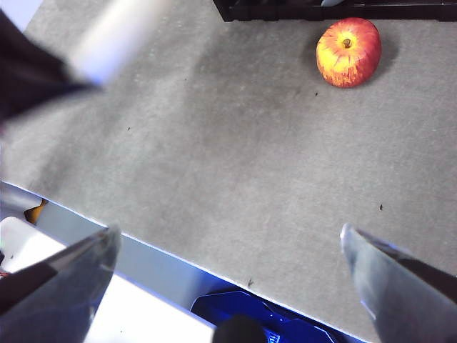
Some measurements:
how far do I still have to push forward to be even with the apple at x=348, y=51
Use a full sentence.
The along-axis distance from the fingertips to the apple at x=348, y=51 works out to 10.0 inches.

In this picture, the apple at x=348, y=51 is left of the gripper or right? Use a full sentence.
To line up with the apple at x=348, y=51, the gripper must shift right.

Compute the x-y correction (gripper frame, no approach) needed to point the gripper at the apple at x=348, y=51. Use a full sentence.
Move the gripper 4.9 inches to the right and 2.6 inches up.

